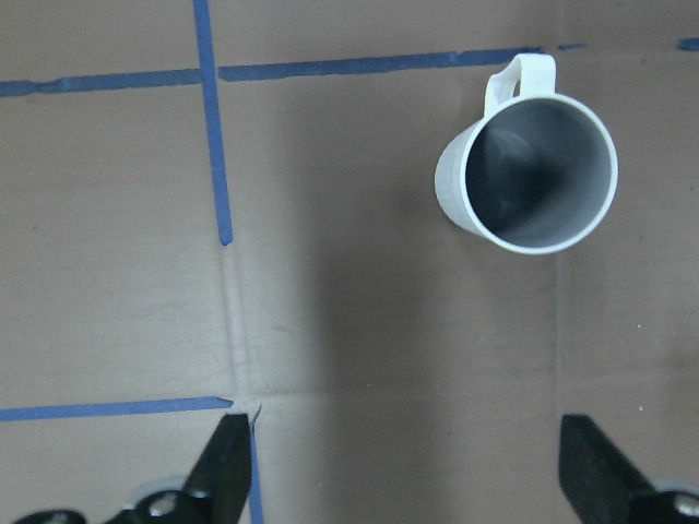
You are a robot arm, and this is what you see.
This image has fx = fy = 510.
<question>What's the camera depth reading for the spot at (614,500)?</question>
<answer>~0.114 meters</answer>
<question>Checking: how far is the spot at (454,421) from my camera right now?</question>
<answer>~0.395 meters</answer>
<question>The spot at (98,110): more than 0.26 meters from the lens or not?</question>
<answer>yes</answer>
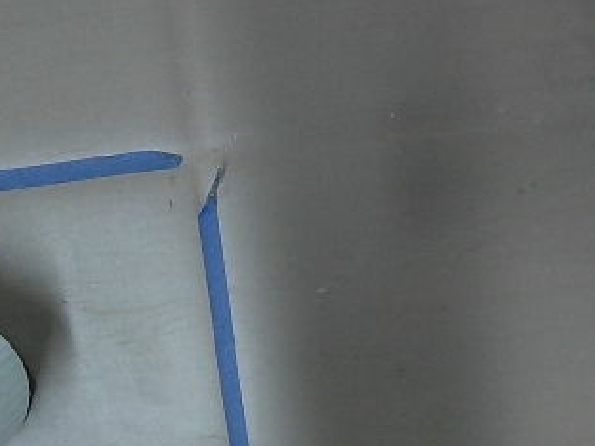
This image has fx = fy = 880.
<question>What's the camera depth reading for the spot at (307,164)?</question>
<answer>~0.438 meters</answer>
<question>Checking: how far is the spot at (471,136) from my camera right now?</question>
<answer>~0.437 meters</answer>
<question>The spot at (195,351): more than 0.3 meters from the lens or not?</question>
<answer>yes</answer>
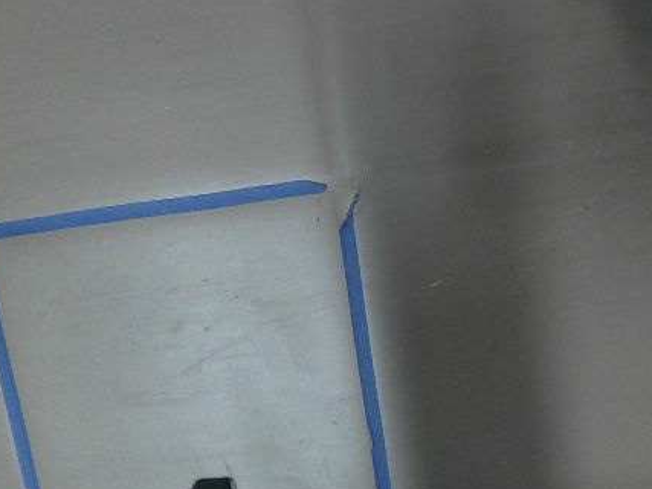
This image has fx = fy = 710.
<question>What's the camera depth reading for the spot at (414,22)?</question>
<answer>~0.439 meters</answer>
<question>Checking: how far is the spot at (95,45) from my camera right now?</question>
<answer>~0.454 meters</answer>
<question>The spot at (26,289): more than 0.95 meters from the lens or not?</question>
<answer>no</answer>
